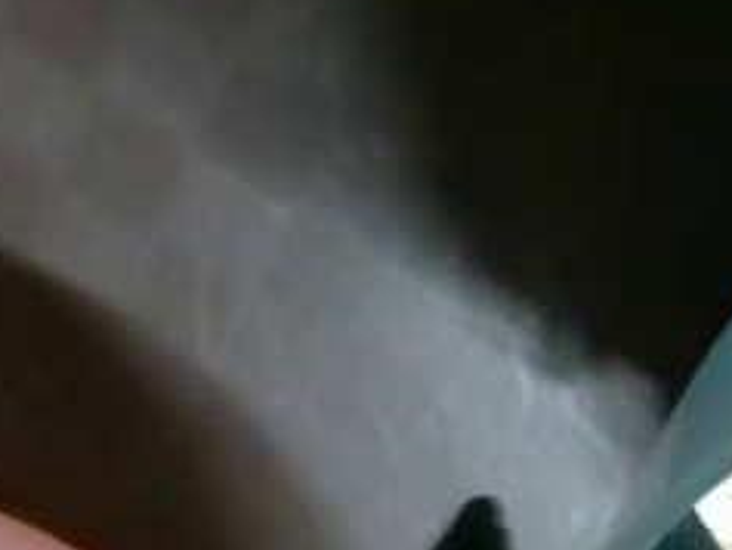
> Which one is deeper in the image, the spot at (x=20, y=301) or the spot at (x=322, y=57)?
The spot at (x=20, y=301).
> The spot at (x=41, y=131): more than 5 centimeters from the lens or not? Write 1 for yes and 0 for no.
1
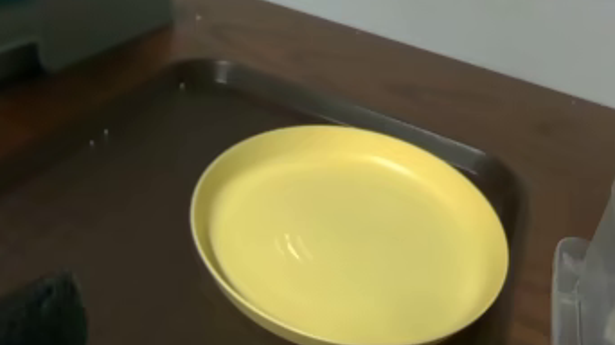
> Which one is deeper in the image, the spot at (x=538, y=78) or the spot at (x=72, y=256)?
The spot at (x=538, y=78).
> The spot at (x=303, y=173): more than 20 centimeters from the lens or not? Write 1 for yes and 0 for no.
1
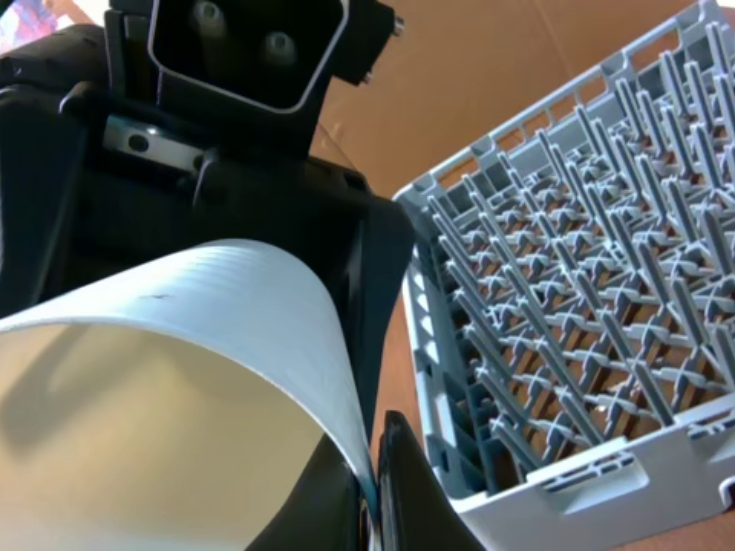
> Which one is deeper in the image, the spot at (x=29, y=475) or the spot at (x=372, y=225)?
The spot at (x=372, y=225).
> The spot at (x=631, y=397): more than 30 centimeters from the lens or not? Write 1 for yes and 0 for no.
1
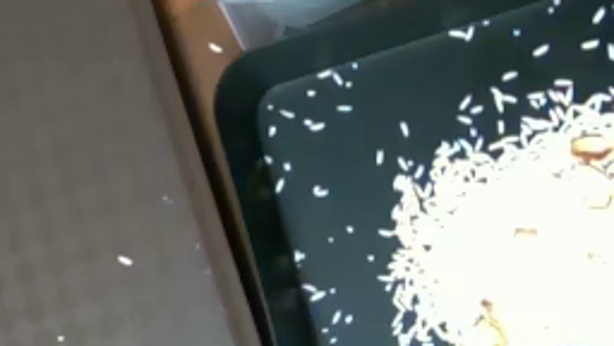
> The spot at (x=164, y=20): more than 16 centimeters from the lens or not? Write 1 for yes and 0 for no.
1
